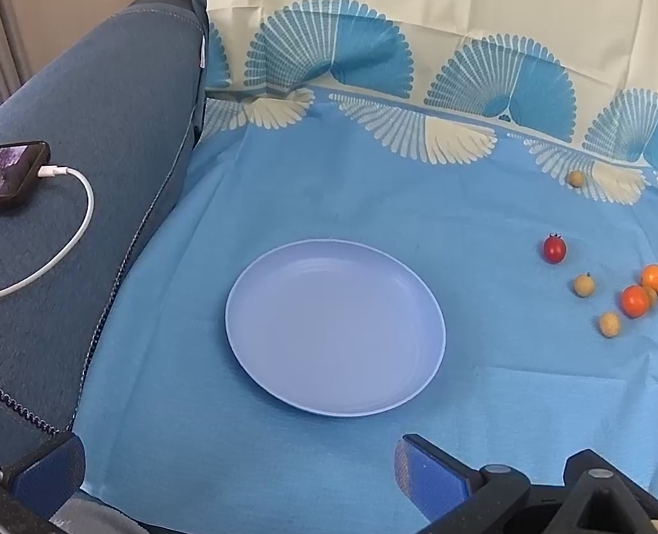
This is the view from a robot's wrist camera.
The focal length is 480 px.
### How far from the camera would you say the point at (549, 511) is?
The image puts the point at (549, 511) at a depth of 8.5 cm.

### Next: the point at (496, 62) or the point at (276, 521), which is closer to the camera?
Comparing how far the point at (496, 62) and the point at (276, 521) are from the camera, the nearer is the point at (276, 521).

### If I drew a straight line from the point at (276, 521) to the point at (175, 494), how long would it be?
The segment joining the point at (276, 521) and the point at (175, 494) has a length of 7.4 cm.

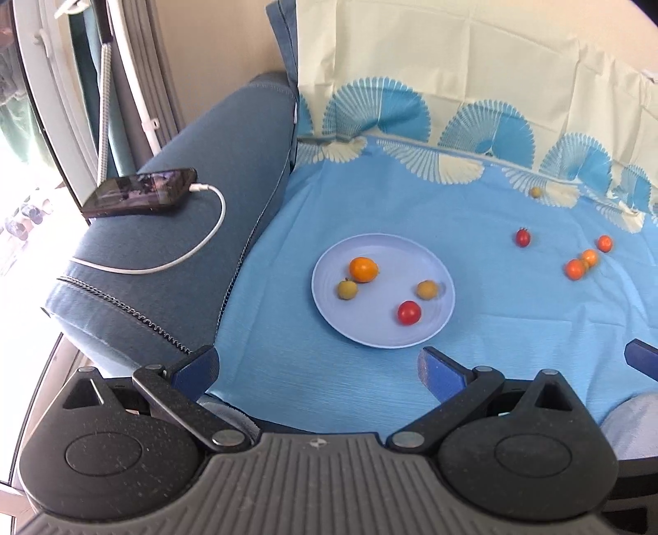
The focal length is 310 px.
### How far from the camera would you say the point at (203, 147) is?
The image puts the point at (203, 147) at a depth of 39.4 cm.

### Next: the point at (320, 148) or the point at (128, 360), which is closer to the camera?
Comparing how far the point at (320, 148) and the point at (128, 360) are from the camera, the nearer is the point at (128, 360).

### If I drew a straight line from the point at (534, 394) to the point at (99, 301), how long would it be?
The segment joining the point at (534, 394) and the point at (99, 301) has a length of 30.3 cm.

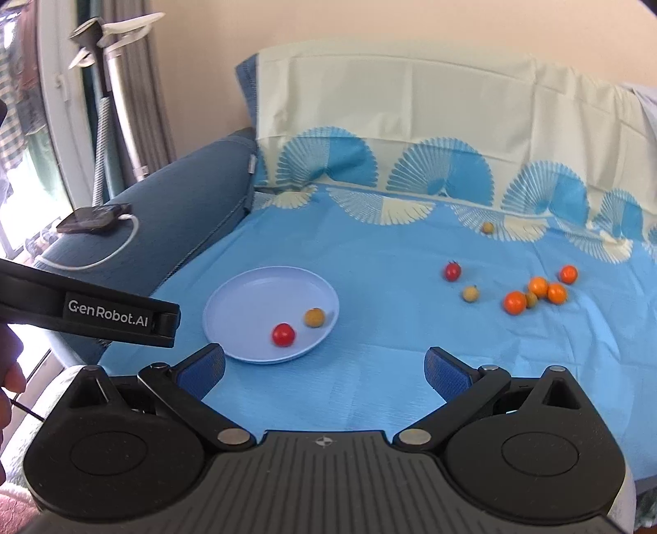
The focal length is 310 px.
### How far from the camera would you say the point at (334, 346) is?
The image puts the point at (334, 346) at a depth of 38.7 cm.

### Next: the point at (248, 20) or the point at (398, 285), which is closer to the camera?
Comparing how far the point at (248, 20) and the point at (398, 285) are from the camera, the nearer is the point at (398, 285).

### If I drew a straight line from the point at (530, 100) to the point at (248, 20), how long would it be?
The segment joining the point at (530, 100) and the point at (248, 20) has a length of 80.8 cm.

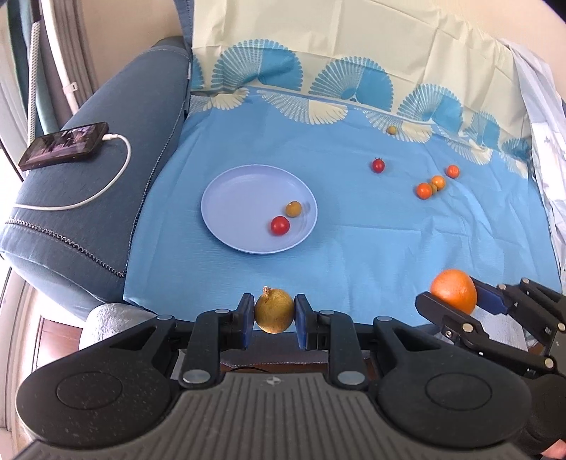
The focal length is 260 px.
### How far from the camera would you say the point at (354, 43) is?
The image puts the point at (354, 43) at a depth of 55.0 cm.

### Next: the point at (345, 245) or the point at (133, 417), which is closer to the camera?
Comparing how far the point at (345, 245) and the point at (133, 417) are from the camera, the nearer is the point at (133, 417).

### If I drew a straight line from the point at (133, 417) to the point at (345, 245), how long would it be?
The segment joining the point at (133, 417) and the point at (345, 245) has a length of 41.2 cm.

